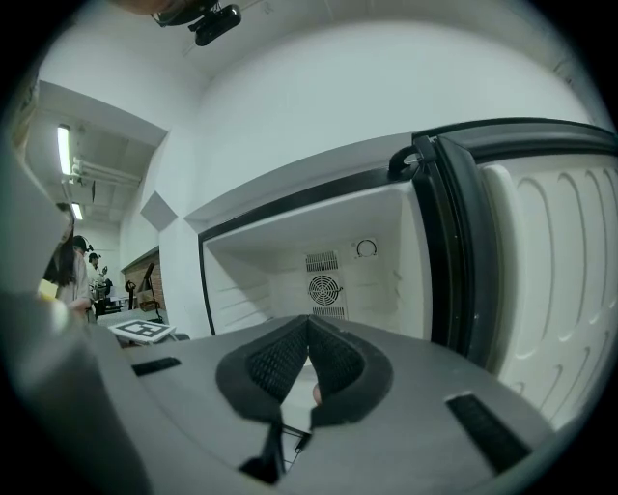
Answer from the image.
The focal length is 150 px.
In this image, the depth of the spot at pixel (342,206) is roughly 159mm.
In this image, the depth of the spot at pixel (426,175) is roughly 90mm.
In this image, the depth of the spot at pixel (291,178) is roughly 532mm.
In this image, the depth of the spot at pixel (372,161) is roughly 468mm.
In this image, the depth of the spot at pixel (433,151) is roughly 75mm.
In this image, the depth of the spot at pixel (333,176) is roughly 531mm.
